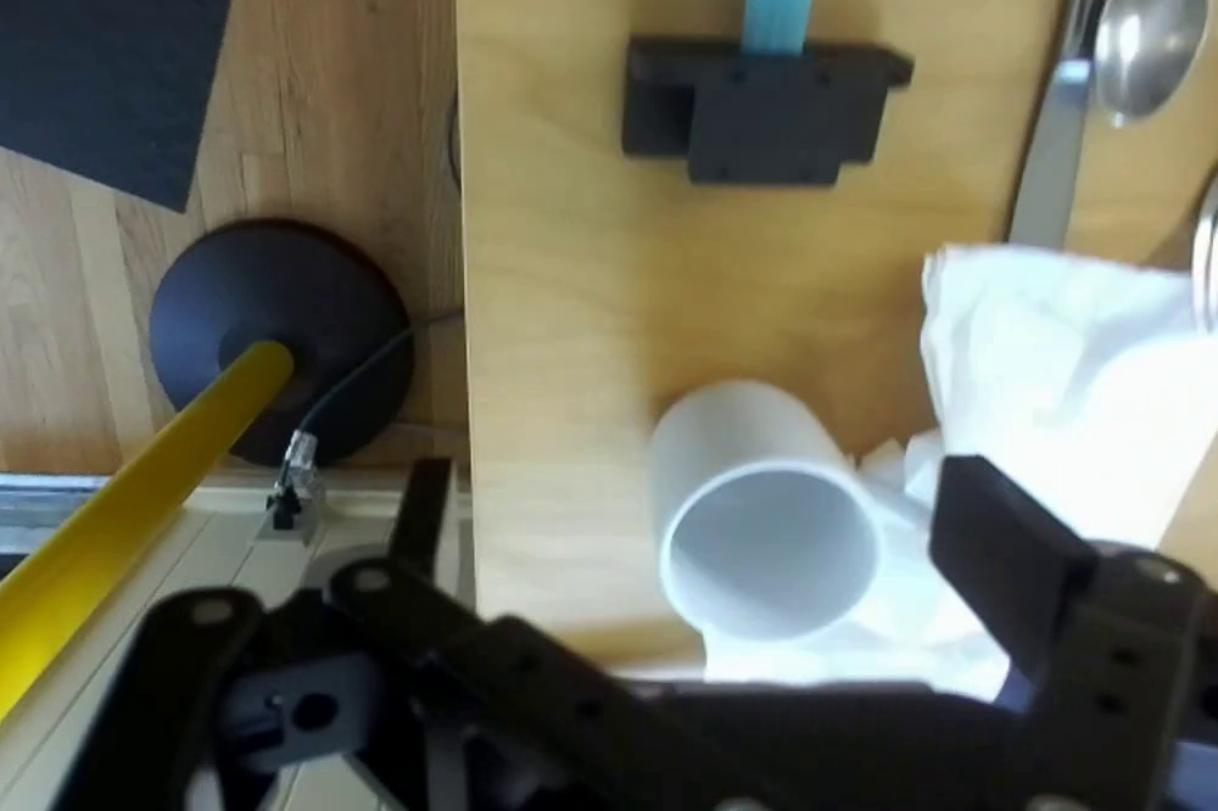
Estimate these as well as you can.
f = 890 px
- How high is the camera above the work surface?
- Approx. 379 mm
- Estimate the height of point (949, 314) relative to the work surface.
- Approx. 28 mm
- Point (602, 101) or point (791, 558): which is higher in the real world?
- Point (791, 558)
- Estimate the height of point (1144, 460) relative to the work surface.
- Approx. 22 mm
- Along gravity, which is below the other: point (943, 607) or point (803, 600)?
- Point (943, 607)
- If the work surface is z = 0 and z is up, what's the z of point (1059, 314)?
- Approx. 19 mm
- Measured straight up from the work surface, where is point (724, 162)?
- Approx. 43 mm
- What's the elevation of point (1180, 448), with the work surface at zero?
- Approx. 19 mm
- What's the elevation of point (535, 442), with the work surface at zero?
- Approx. 0 mm
